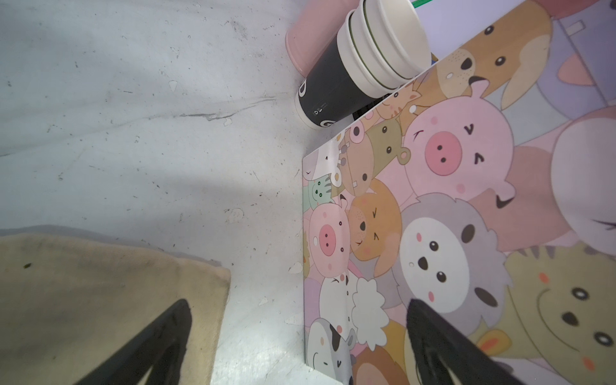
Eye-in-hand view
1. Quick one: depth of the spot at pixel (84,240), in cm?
The spot at pixel (84,240) sits about 14.1 cm away.
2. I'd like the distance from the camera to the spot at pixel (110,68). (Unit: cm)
The depth is 17.7 cm.
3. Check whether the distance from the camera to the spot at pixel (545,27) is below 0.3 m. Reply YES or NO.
YES
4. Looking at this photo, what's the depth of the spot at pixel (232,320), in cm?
The depth is 18.6 cm.
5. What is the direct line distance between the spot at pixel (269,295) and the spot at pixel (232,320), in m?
I get 0.038 m.
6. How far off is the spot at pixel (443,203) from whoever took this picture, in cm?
It's 13.0 cm away.
